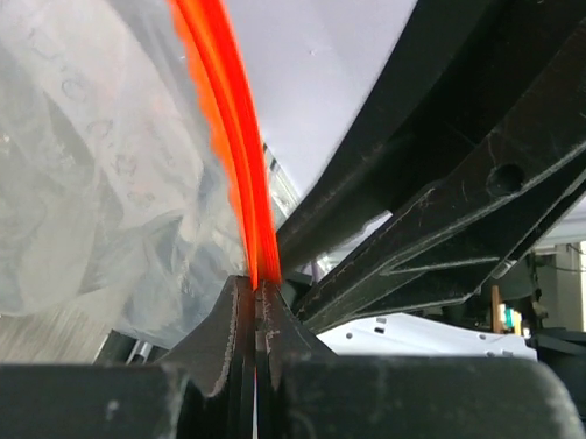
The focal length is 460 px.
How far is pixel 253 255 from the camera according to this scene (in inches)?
5.24

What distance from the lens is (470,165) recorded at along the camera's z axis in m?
0.134

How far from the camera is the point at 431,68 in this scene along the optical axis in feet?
0.461

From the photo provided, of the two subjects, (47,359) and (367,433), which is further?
(47,359)

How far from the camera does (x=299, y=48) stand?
1.874ft

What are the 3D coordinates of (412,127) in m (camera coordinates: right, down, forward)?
(0.038, -0.029, 0.150)

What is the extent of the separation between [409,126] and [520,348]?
329 mm

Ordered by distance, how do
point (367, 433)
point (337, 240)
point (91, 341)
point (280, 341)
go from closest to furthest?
point (367, 433) < point (280, 341) < point (337, 240) < point (91, 341)

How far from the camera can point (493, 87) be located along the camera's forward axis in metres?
0.147

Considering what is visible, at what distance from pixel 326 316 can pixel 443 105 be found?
0.259 feet

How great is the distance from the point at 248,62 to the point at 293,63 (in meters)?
0.059

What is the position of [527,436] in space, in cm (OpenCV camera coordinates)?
(1.6, 1.5, 3.2)

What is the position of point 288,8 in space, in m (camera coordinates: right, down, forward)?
(-0.006, -0.245, 0.537)

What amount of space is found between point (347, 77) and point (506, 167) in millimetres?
487

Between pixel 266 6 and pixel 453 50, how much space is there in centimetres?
45.6

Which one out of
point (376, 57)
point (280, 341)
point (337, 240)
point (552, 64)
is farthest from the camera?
point (376, 57)

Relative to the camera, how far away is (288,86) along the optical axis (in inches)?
24.25

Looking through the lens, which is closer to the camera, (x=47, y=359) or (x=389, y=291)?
(x=389, y=291)

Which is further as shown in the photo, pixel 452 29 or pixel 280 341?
pixel 452 29

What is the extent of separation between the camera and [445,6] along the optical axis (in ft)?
0.449

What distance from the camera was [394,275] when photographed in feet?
0.515

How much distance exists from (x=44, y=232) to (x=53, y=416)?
1.238ft

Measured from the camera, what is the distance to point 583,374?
37.6 centimetres
